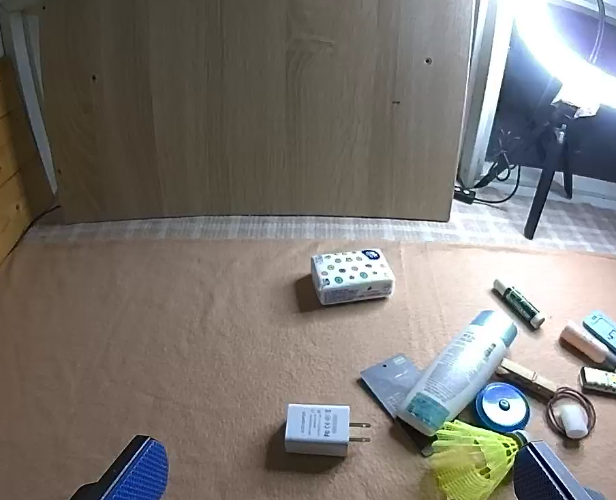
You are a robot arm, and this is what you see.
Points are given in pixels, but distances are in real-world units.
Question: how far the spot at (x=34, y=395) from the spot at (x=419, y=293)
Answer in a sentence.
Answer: That's roughly 40.1 cm.

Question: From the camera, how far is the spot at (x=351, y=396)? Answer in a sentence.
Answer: It's about 32.4 cm away.

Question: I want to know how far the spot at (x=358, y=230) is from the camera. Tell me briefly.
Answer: Somewhere near 51.3 cm.

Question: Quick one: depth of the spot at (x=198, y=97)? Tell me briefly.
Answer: Estimated at 47.4 cm.

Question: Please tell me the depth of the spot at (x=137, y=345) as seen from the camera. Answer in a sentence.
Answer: The spot at (x=137, y=345) sits about 37.2 cm away.

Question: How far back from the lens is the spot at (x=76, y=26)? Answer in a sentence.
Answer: I'd say 42.9 cm.

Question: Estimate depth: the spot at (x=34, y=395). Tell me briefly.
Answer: Somewhere near 32.3 cm.

